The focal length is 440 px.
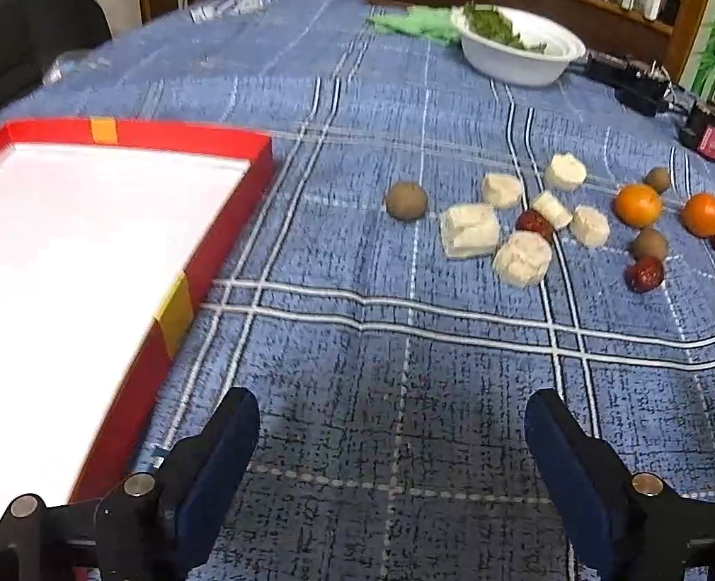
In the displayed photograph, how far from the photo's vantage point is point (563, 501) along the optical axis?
79 millimetres

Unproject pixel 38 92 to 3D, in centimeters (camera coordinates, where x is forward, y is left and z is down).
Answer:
(34.8, 35.6, -21.3)

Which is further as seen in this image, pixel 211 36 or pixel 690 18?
pixel 690 18

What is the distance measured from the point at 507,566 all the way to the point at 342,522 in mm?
60

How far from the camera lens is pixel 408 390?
0.171 m

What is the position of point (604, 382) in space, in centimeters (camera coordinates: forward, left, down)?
(17.4, -11.2, 4.3)

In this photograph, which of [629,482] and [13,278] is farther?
[13,278]

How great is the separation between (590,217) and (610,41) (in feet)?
2.164

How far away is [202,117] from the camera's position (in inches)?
12.23

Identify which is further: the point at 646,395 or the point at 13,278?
the point at 13,278

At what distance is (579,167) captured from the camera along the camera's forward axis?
0.889 ft

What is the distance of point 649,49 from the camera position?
1.950 ft

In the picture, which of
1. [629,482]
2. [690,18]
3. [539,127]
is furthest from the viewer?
[690,18]

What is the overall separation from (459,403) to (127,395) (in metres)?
0.126

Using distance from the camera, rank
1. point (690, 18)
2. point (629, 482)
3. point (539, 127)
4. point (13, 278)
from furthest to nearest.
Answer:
point (690, 18)
point (539, 127)
point (13, 278)
point (629, 482)

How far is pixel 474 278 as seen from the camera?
0.213 metres

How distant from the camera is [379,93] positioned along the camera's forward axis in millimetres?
325

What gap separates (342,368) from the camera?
0.572ft

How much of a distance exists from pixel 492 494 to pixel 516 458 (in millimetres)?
19

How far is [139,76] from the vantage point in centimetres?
36.9

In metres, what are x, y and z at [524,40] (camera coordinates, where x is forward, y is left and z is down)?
(0.422, -0.191, -0.292)

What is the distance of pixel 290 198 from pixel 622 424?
8.25 inches

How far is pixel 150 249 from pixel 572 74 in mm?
513
